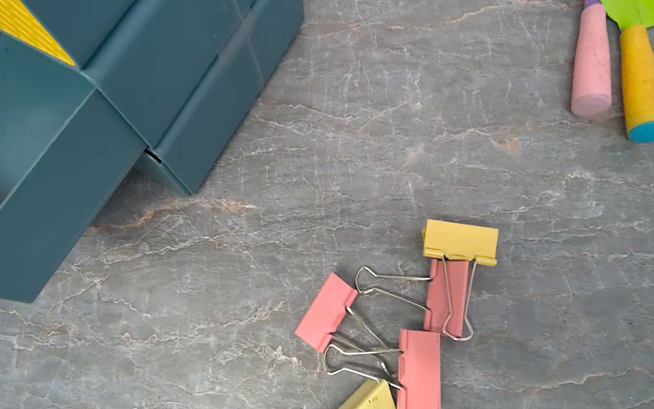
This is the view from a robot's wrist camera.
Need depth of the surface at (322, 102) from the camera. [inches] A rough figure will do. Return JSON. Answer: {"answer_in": 14}
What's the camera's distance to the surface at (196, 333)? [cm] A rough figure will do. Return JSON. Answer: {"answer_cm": 28}
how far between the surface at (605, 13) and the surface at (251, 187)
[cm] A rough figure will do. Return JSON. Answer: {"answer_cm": 35}
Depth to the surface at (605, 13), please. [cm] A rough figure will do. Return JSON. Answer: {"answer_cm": 37}
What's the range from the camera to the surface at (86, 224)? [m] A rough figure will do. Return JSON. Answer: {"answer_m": 0.21}
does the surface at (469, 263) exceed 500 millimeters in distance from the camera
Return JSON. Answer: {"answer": false}
